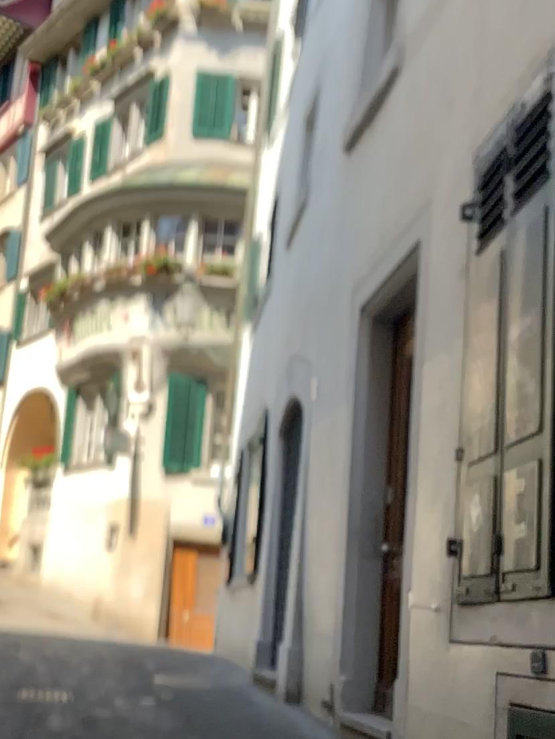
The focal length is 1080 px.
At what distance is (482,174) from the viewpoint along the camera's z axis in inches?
189

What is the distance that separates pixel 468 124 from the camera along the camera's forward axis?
5.11m

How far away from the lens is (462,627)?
4.42 metres

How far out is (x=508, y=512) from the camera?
4.06 m
